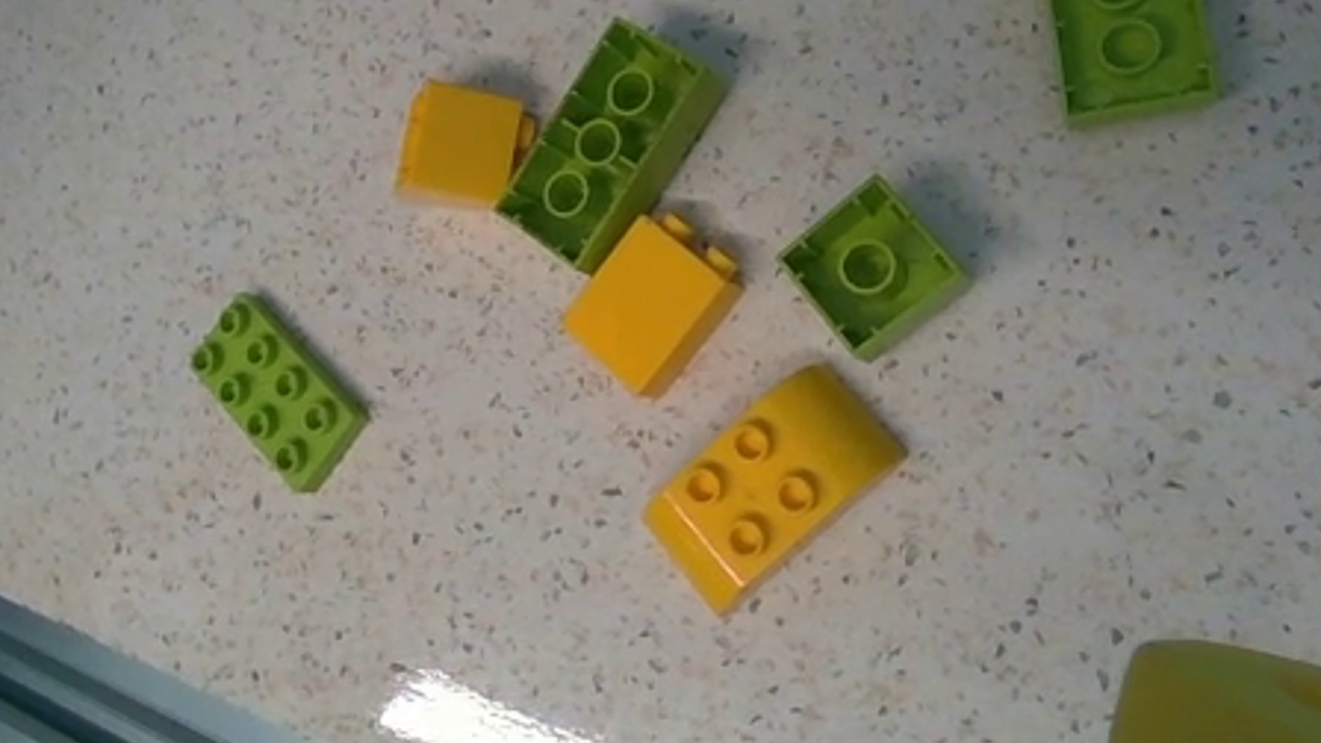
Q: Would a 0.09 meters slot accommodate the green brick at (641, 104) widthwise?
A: Yes
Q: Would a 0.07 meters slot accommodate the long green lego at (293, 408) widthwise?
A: Yes
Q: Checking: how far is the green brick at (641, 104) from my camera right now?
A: 31.9 centimeters
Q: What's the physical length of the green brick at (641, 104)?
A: 6.4 centimeters
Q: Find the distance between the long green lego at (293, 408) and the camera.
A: 36.1 centimeters
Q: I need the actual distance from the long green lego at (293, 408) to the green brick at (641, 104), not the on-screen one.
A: 14.3 centimeters
